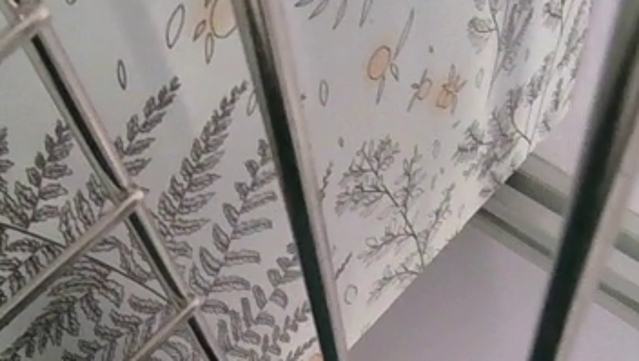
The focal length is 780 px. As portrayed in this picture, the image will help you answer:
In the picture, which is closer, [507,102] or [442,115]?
[442,115]

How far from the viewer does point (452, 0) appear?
0.20m

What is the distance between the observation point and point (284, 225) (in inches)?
7.40

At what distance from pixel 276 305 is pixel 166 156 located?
0.07 meters

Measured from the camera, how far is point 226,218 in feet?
0.55

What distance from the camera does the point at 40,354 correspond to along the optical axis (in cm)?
14.1

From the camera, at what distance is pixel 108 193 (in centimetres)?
13.5

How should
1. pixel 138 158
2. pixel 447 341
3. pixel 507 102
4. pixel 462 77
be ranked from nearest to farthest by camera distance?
pixel 138 158
pixel 462 77
pixel 507 102
pixel 447 341

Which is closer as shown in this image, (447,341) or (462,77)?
(462,77)

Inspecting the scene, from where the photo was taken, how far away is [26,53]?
10.9 centimetres

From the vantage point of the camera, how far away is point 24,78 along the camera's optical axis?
0.363ft

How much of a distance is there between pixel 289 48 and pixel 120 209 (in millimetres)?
44

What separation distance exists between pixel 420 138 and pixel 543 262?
0.463 ft

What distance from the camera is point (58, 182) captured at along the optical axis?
0.410 feet

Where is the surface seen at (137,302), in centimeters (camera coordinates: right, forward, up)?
(-3.8, 15.7, -2.5)

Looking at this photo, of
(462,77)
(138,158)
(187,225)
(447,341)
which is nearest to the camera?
(138,158)

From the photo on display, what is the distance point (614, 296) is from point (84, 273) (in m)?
0.24

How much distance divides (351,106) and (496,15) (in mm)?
59

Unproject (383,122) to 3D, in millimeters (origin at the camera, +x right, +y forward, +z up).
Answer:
(16, 201, 14)

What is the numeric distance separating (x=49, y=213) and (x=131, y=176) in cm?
1.7

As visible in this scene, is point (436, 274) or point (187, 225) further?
point (436, 274)

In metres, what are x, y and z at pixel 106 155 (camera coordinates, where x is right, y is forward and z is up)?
(-0.036, 0.130, 0.004)

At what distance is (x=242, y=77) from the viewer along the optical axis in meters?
0.15
